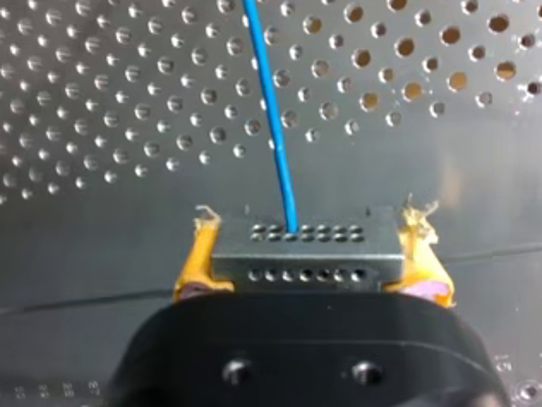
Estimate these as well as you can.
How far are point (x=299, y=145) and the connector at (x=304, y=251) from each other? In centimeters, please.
15.0 centimeters

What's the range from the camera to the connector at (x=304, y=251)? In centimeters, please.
11.1 centimeters

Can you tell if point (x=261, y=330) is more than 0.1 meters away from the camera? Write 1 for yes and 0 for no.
0

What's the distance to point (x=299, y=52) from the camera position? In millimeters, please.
250 millimeters

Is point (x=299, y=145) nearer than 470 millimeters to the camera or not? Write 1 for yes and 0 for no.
1

